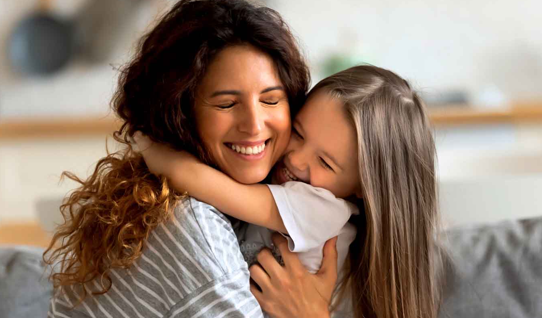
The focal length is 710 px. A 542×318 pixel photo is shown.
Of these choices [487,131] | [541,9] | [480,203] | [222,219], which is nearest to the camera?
[222,219]

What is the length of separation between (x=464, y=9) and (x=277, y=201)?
3.16 metres

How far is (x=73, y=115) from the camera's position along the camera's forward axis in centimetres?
412

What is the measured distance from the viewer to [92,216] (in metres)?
1.24

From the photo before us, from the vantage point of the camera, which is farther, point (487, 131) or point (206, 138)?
point (487, 131)

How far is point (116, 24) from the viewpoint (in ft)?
13.5

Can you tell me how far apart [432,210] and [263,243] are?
0.33 metres

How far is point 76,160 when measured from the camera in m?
3.63

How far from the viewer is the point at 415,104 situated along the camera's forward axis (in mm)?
1374

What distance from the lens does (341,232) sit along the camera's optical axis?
1.40m

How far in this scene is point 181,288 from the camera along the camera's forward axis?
3.72 ft

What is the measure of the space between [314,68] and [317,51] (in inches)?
6.4

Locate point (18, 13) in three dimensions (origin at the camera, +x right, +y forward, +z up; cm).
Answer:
(-148, 417, 86)

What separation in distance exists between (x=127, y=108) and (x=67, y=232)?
0.25 meters

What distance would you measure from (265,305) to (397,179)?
337mm

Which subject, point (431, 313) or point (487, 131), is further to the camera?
point (487, 131)

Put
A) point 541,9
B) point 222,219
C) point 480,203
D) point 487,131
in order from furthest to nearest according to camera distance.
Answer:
point 541,9 > point 487,131 > point 480,203 > point 222,219

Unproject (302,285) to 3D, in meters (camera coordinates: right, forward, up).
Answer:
(0.06, 1.33, -0.24)

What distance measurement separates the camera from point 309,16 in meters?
4.12

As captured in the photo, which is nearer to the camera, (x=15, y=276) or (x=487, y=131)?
(x=15, y=276)

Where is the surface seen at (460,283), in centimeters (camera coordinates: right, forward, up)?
(38, 143, -25)

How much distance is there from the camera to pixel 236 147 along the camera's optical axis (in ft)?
4.27

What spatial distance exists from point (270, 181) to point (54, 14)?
3093 mm
